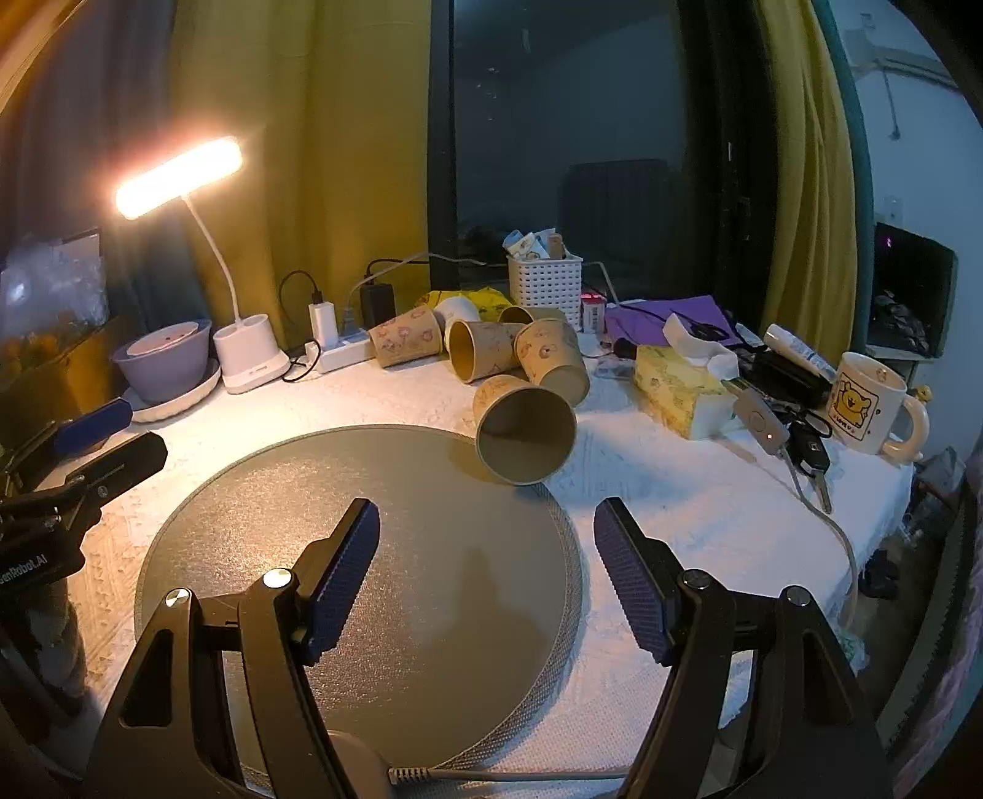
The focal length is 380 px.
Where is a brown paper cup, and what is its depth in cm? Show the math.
Pixel: (527, 425)
Endpoints: (501, 478), (537, 386)
Apparent size = √((537 - 501)² + (478 - 386)²) = 99 px
Physical size ≈ 7.0 cm
Depth = focal length × physical size / apparent size = 380 × 7.0 / 99 = 26.9 cm
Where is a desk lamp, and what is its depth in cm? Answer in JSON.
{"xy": [250, 359], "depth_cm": 45.9}
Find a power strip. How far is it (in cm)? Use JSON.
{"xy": [353, 348], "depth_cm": 48.9}
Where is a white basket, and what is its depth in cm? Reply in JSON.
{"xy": [537, 284], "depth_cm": 52.2}
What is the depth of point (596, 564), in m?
0.207
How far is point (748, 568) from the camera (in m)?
0.183
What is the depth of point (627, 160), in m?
0.768
